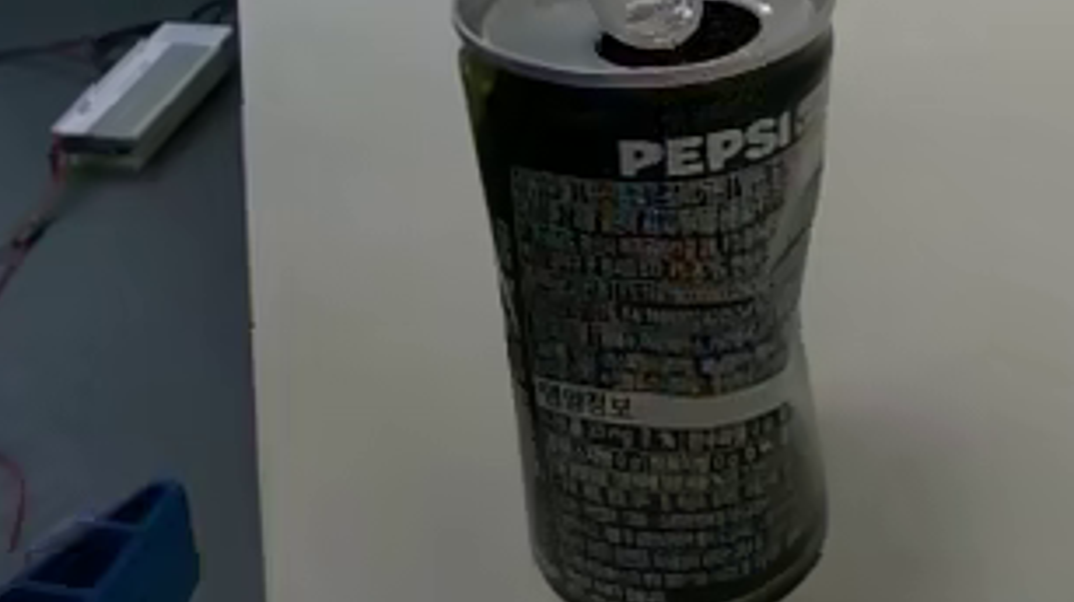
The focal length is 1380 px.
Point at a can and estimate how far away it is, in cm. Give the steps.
Position in the image: (645, 274)
Edges: (498, 266), (802, 270)
Apparent span = √((802 - 498)² + (270 - 266)²) = 304 px
True span ≈ 4.2 cm
Depth = focal length × true span / apparent span = 1380 × 4.2 / 304 = 19.1 cm
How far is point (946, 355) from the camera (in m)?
0.274
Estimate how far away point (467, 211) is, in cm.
32.5
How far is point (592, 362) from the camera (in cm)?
19.0
